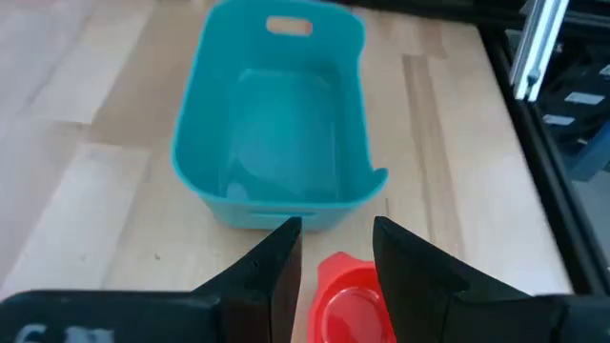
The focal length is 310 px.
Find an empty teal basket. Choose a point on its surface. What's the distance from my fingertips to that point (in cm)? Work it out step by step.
Where the fingertips would meet: at (336, 228), depth ≈ 11.0 cm
Empty teal basket: at (272, 124), depth ≈ 23.6 cm
Forward = object depth - fingertip depth = 23.6 - 11.0 = 12.6 cm
Right of the fingertips ≈ -3.7 cm
Down from the fingertips ≈ -5.8 cm
Total distance = √(forward² + right² + down²) = √(12.6² + (-3.7)² + (-5.8)²) = 14.4 cm
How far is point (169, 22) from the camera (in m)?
0.28
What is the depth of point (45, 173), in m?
0.20
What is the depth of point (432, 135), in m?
0.26
